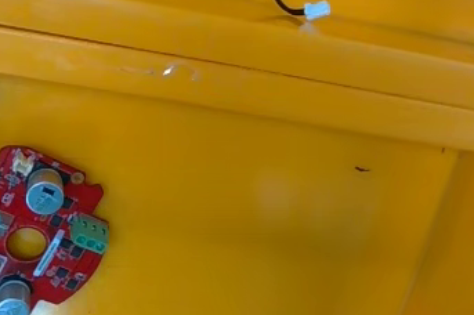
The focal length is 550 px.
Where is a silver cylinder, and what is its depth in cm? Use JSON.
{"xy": [43, 191], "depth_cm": 23.3}
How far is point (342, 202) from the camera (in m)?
0.271
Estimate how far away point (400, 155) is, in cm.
26.4
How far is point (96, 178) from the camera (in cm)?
25.9
